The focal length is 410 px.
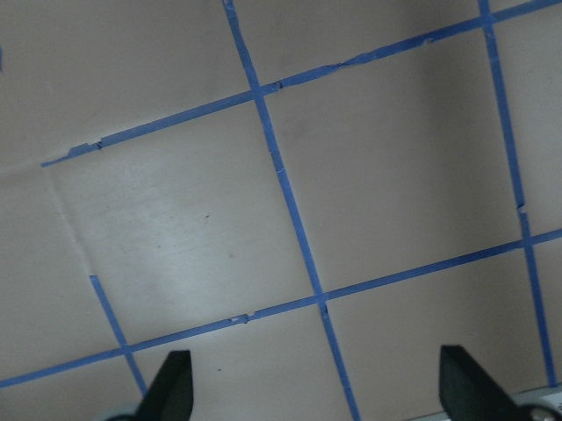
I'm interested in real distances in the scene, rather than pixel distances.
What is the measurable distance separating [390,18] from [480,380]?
0.375 m

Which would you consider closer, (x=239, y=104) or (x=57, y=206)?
(x=239, y=104)

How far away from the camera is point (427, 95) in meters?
0.419

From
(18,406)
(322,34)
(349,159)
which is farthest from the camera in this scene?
(18,406)

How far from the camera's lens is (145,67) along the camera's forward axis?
42.0 centimetres

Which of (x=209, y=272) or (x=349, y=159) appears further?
(x=209, y=272)

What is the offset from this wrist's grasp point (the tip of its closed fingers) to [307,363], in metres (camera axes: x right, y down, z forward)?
(0.019, 0.130, 0.340)

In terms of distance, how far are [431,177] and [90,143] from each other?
370mm

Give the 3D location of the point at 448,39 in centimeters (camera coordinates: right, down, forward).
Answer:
(16.5, -17.0, 40.6)

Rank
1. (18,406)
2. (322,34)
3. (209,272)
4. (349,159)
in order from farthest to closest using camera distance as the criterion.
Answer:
(18,406) → (209,272) → (349,159) → (322,34)

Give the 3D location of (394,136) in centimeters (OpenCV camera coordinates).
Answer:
(11.8, -7.8, 43.0)

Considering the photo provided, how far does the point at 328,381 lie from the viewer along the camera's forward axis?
0.505 m

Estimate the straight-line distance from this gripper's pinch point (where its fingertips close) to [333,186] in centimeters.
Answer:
30.1

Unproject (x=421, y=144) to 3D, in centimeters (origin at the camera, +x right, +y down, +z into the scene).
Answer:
(14.6, -7.0, 43.2)

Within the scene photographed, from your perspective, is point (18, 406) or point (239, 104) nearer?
point (239, 104)

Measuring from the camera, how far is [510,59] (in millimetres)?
409

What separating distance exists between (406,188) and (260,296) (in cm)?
20.6

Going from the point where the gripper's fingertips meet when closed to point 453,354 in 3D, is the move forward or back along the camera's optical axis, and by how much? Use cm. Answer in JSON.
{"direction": "back", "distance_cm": 2.5}

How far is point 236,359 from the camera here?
501mm

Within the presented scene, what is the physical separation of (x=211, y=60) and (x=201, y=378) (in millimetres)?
377

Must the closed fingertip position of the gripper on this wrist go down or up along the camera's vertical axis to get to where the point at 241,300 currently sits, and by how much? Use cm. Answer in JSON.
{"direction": "down", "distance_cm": 4.8}

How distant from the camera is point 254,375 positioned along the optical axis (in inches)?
19.95

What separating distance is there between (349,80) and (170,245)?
0.266 m

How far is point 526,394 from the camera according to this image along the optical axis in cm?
50.2

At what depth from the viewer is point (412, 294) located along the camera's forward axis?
47.4 cm

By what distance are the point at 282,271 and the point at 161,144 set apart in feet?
0.640

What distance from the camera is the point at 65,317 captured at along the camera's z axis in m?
0.493
